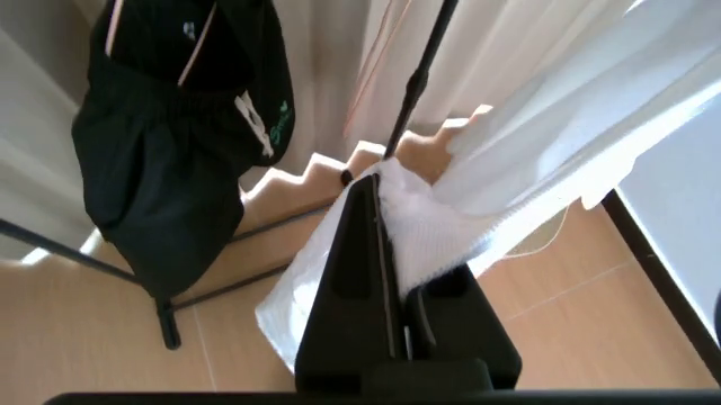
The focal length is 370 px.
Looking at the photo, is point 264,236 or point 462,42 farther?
point 264,236

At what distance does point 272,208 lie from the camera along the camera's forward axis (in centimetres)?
141.1

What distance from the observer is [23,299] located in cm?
120.3

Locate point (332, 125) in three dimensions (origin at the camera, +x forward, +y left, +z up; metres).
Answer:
(1.237, 0.080, 0.255)

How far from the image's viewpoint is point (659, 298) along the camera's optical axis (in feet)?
4.823

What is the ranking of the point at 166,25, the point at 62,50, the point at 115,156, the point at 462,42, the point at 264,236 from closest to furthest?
the point at 115,156, the point at 166,25, the point at 62,50, the point at 462,42, the point at 264,236

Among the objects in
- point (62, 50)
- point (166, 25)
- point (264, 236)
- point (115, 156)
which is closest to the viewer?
point (115, 156)

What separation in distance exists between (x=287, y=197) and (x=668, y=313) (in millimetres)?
1576

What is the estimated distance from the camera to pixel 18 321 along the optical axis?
46.36 inches

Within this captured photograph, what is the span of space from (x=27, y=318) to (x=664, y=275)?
2265 mm

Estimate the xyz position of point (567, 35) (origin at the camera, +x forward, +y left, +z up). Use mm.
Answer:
(1245, -714, 565)

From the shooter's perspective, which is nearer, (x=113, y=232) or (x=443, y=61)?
(x=113, y=232)

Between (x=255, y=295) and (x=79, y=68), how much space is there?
86.4 centimetres

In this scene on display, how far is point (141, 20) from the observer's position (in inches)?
14.59

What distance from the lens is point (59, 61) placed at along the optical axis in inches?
24.78

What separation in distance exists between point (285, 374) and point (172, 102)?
1080mm

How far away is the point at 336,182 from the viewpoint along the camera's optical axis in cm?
148.3

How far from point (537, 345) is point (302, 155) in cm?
110.6

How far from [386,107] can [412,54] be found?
10.54 inches

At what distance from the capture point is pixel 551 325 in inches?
54.01

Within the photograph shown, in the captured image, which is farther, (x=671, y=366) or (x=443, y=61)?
(x=671, y=366)

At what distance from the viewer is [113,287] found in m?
1.250

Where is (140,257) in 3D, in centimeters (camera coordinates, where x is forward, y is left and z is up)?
(48.1, 28.4, -7.3)
